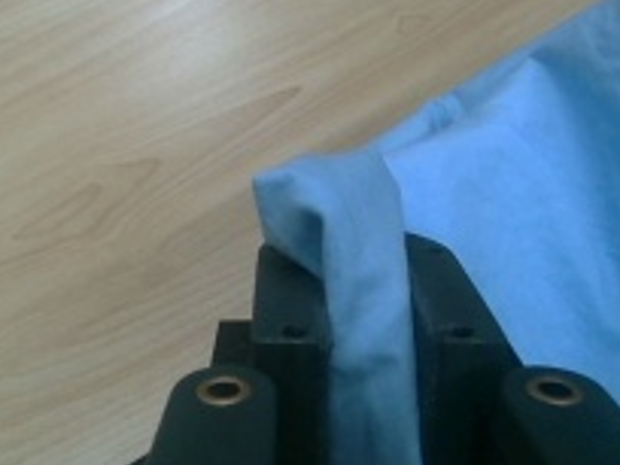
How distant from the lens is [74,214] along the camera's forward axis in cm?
24.2

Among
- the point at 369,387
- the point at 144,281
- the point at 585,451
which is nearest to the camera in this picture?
the point at 585,451

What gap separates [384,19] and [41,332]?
0.215 m

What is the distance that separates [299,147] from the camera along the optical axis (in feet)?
0.888

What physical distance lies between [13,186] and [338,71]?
5.78 inches

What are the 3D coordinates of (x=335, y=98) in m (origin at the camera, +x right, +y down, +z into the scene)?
(0.011, -0.058, 0.290)

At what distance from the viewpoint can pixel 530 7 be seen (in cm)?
34.1

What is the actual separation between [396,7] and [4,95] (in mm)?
188

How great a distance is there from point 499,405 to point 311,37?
0.265m

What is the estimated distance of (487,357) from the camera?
0.077 m

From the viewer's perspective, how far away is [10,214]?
9.41 inches

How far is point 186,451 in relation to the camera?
6.1 centimetres

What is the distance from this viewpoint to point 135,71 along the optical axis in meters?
0.288

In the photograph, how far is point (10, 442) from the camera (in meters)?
0.192

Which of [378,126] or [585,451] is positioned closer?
[585,451]

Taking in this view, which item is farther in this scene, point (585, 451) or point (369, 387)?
point (369, 387)

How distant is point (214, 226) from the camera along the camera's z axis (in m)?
0.244

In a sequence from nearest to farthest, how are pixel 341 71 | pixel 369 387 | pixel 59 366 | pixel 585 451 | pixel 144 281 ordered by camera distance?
1. pixel 585 451
2. pixel 369 387
3. pixel 59 366
4. pixel 144 281
5. pixel 341 71

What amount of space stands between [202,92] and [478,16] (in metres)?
0.146

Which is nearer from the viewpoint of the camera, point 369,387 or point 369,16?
point 369,387

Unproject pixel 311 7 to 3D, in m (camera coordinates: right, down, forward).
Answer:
(0.000, -0.110, 0.324)

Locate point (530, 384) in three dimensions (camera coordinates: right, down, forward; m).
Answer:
(0.024, 0.017, 0.073)

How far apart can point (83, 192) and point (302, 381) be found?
19.3 centimetres
